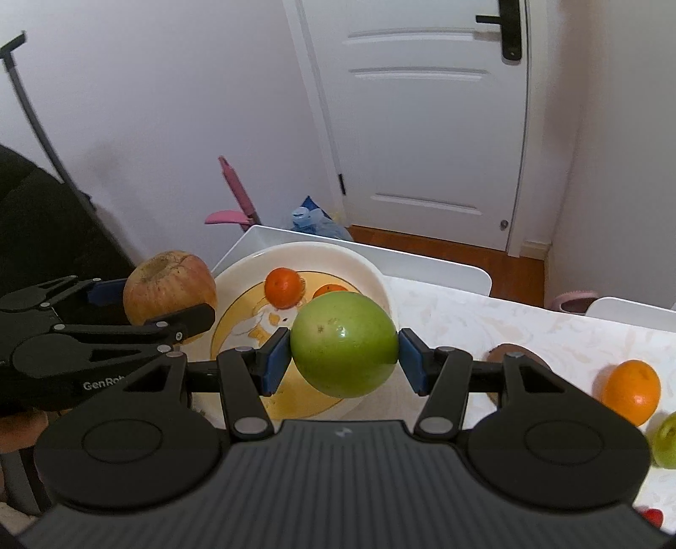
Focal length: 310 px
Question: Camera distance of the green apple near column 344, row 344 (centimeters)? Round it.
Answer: Roughly 12 centimeters.

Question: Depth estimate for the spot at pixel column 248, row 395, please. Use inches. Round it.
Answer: Roughly 3 inches.

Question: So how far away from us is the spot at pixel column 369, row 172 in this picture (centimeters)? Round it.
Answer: Roughly 132 centimeters.

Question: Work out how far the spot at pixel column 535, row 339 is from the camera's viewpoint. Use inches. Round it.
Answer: Roughly 9 inches.

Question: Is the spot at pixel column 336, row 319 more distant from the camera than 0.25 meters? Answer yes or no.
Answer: No.

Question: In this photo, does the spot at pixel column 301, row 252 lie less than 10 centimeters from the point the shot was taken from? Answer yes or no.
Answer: No.

